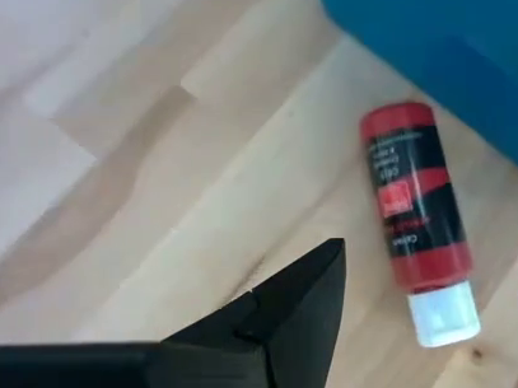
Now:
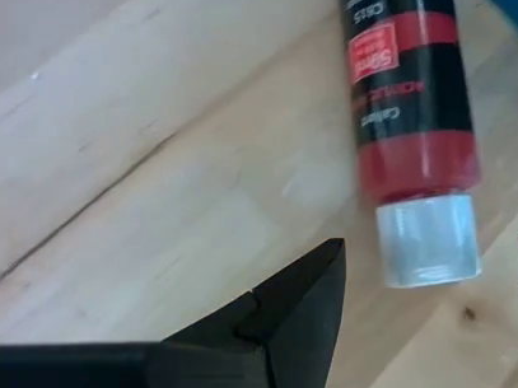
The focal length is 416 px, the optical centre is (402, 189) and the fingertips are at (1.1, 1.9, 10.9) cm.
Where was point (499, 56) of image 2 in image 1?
[479, 166]
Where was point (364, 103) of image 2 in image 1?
[393, 230]
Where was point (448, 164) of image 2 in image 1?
[450, 267]
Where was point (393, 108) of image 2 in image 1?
[413, 235]
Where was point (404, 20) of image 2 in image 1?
[411, 179]
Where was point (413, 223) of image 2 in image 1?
[433, 304]
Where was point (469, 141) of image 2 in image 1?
[462, 248]
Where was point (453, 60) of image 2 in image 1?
[445, 194]
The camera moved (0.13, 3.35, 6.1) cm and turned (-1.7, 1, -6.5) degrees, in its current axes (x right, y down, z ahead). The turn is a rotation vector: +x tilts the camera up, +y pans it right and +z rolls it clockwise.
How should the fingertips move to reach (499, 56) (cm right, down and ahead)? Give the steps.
In image 1: (479, 166)
Lens distortion: small
With the camera's turn undone = (479, 166) rotated by (1.7, -1, 6.5) degrees = (474, 162)
Disparity in y = 162 - 56 = 106 px
Pixels from centre = 162 - 189 = -27 px
Depth = (focal length * move down - pixels from centre * move ahead) / disparity = (416 * 3.35 - (-27) * 6.1) / 106 = (1393.6 - (-164.7)) / 106 = 1558.3 / 106 = 14.7 cm
Right of the camera = (x - centre x) * depth / focal length = (499 - 402) * 14.7 / 416 = 3.4 cm
Down from the camera = (y - centre y) * depth / focal length = (56 - 189) * 14.7 / 416 = -4.7 cm
Offset = (right, down, depth) - fingertips = (3.4, -4.7, 14.7) - (1.1, 1.9, 10.9) = (2.3, -6.6, 3.8) cm
Between the fingers? no
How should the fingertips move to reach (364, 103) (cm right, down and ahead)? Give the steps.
In image 1: (393, 230)
Lens distortion: small
With the camera's turn undone = (393, 230) rotated by (1.7, -1, 6.5) degrees = (382, 216)
Disparity in y = 216 - 103 = 113 px
Pixels from centre = 216 - 189 = 27 px
Depth = (focal length * move down - pixels from centre * move ahead) / disparity = (416 * 3.35 - 27 * 6.1) / 113 = (1393.6 - 164.7) / 113 = 1228.9 / 113 = 10.9 cm
Right of the camera = (x - centre x) * depth / focal length = (364 - 402) * 10.9 / 416 = -1.0 cm
Down from the camera = (y - centre y) * depth / focal length = (103 - 189) * 10.9 / 416 = -2.3 cm
Offset = (right, down, depth) - fingertips = (-1.0, -2.3, 10.9) - (1.1, 1.9, 10.9) = (-2.1, -4.2, 0.0) cm
Between the fingers? no
